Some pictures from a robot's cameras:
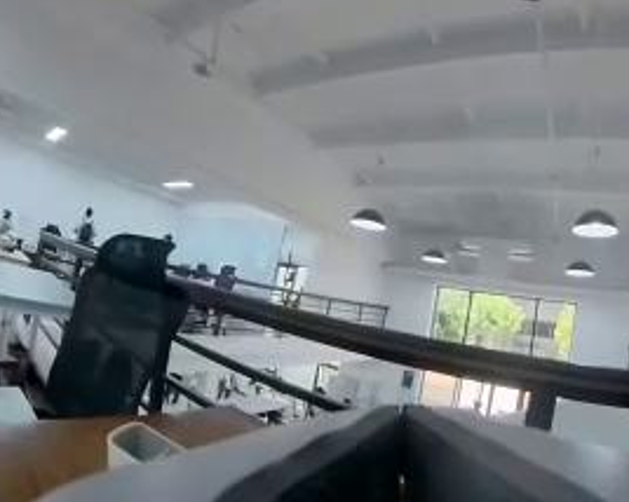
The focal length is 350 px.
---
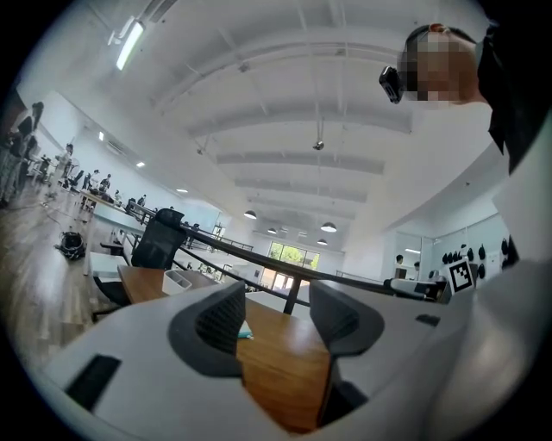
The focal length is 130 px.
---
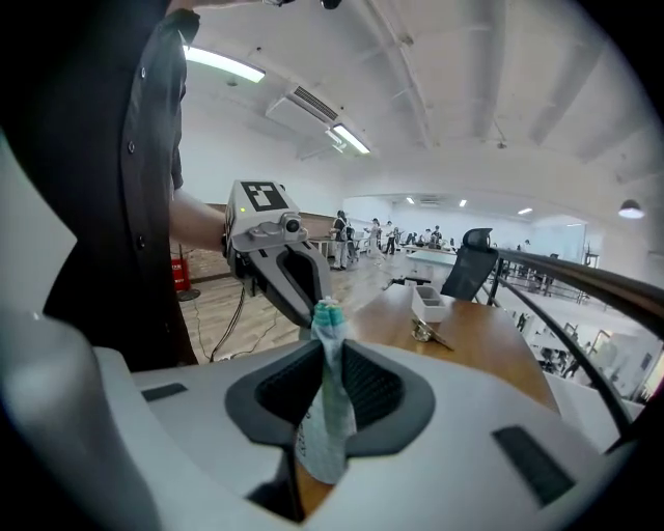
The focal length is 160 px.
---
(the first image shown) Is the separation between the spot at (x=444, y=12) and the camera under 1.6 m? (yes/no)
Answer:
no
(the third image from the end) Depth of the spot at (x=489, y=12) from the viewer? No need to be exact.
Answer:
2.5 m
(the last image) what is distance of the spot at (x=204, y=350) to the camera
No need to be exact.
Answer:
1.0 m
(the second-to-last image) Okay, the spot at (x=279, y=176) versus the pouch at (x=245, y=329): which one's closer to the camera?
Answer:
the pouch at (x=245, y=329)
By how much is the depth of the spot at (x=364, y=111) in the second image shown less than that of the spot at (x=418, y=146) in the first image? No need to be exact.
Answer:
3.2 m
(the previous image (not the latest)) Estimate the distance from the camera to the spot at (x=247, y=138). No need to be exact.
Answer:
3.2 m
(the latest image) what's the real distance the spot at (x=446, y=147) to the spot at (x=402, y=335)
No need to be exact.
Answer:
4.6 m
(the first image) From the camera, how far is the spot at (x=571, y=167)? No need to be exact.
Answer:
4.0 m
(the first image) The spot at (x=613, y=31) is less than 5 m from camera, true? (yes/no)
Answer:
yes
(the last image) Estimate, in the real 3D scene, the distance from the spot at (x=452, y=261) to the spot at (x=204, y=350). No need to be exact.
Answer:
2.8 m
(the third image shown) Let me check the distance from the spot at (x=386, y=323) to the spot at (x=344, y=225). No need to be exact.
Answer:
3.2 m
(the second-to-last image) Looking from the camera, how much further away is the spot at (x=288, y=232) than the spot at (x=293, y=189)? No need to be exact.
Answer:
1.5 m
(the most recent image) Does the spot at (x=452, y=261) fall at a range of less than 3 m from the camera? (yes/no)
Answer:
yes
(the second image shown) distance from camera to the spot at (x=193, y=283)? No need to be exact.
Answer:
0.7 m
